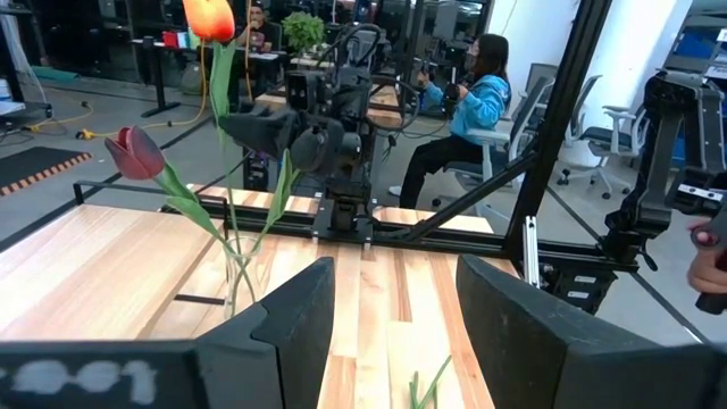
does the dark maroon tulip at [138, 153] sit further than 10 cm away from the lens
Answer: Yes
I'm trying to figure out if the point at [89, 180] or the point at [531, 368] is closer to the camera. Which?
Answer: point at [531, 368]
Report the depth value at the point at [495, 364]. In centimetres, please. No need to be exact. Digits only.
Answer: 8
How long would a straight line from the dark maroon tulip at [138, 153] to the point at [531, 368] be (centimetres)? No need to be exact. Digits only.
Answer: 34
Which is the closer of the two, the point at [431, 267] or the point at [444, 25]?
Answer: point at [431, 267]
